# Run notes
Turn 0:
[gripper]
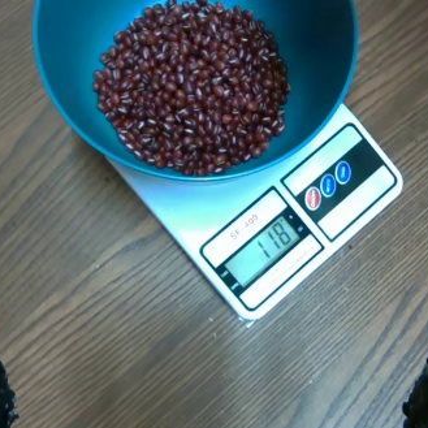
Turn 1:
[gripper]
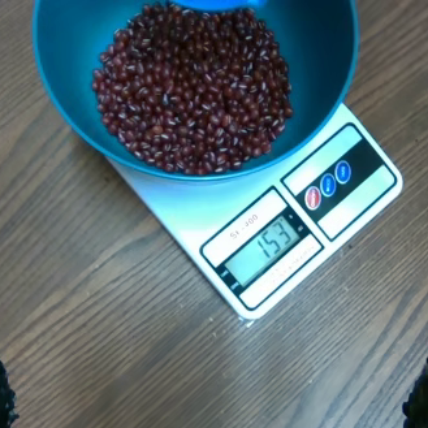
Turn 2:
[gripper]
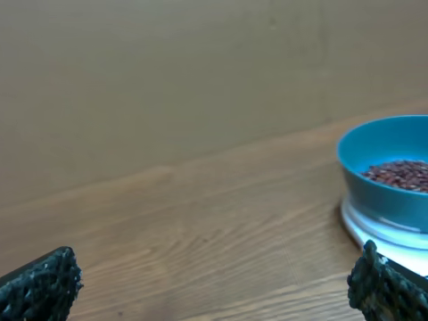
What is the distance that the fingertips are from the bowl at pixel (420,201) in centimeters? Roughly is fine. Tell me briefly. My estimate: 23 cm.
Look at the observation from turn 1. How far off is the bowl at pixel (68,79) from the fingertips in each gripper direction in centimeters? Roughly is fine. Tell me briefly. 8 cm left, 5 cm up and 18 cm forward from the fingertips.
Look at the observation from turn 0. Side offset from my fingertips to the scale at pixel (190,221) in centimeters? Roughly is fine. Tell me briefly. It comes to 2 cm left.
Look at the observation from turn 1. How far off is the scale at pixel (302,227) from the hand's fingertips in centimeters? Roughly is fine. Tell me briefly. About 21 cm from the scale at pixel (302,227).
